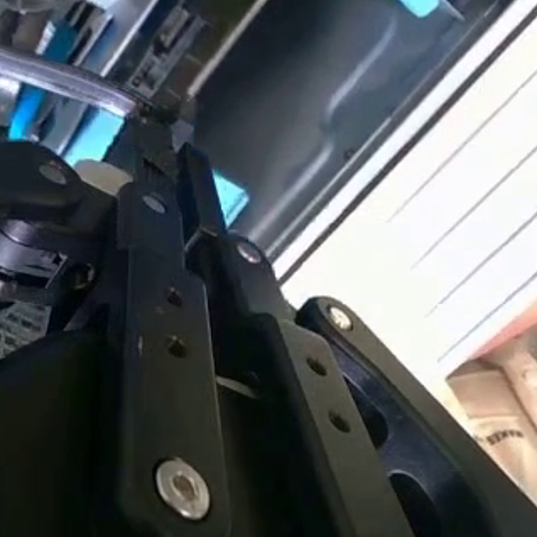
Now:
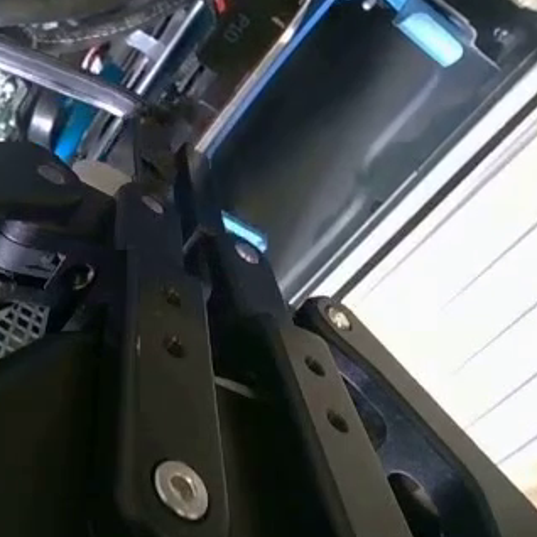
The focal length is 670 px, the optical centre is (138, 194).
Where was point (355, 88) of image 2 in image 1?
[303, 42]
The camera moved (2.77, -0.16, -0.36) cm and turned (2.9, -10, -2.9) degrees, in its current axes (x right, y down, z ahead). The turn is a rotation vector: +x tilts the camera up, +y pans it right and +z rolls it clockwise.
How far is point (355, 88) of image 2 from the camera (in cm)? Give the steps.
Match in image 1: (303, 42)
Lens distortion: small
Corrected for the turn = (303, 42) rotated by (-2.9, 10, 2.9) degrees = (439, 81)
Disparity in x = 439 - 355 = 84 px
Pixels from centre = 439 - 138 = 301 px
Depth = (focal length · move right - pixels from centre · move ahead) / disparity = (670 · 2.77 - 301 · (-0.36)) / 84 = (1855.9 - (-108.36)) / 84 = 1964.26 / 84 = 23.4 cm
